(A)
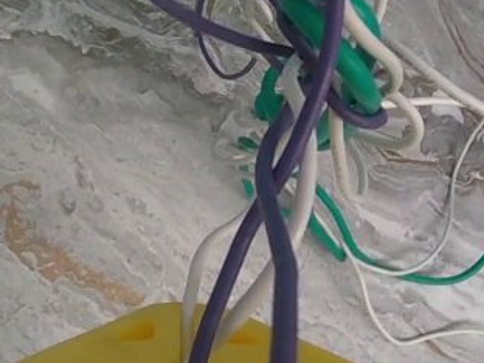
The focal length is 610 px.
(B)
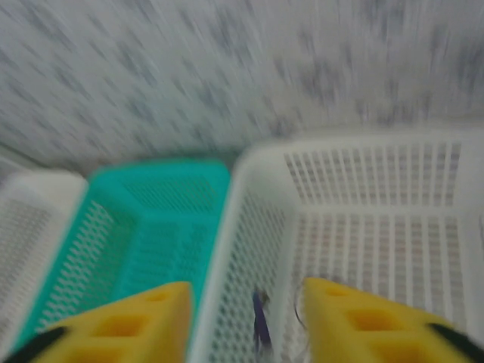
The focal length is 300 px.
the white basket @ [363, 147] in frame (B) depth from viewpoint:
29 cm
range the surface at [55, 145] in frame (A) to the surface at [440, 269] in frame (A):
17 cm
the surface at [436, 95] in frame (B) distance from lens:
24 cm
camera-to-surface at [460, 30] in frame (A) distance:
32 cm
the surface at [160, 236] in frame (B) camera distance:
48 cm
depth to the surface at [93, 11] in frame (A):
21 cm
